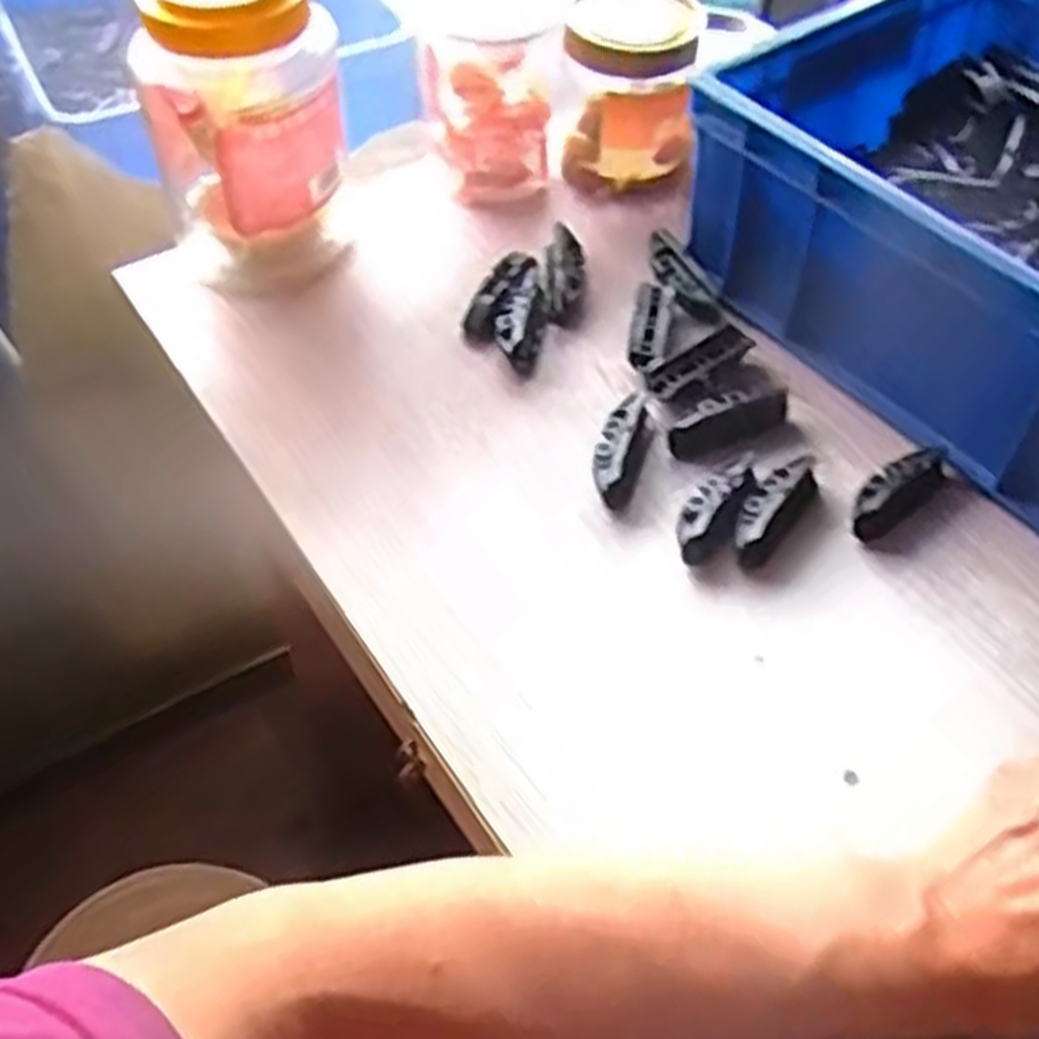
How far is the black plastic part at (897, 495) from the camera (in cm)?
53.4
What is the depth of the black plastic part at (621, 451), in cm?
54.5
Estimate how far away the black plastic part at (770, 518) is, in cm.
52.2
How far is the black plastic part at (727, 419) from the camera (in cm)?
55.9
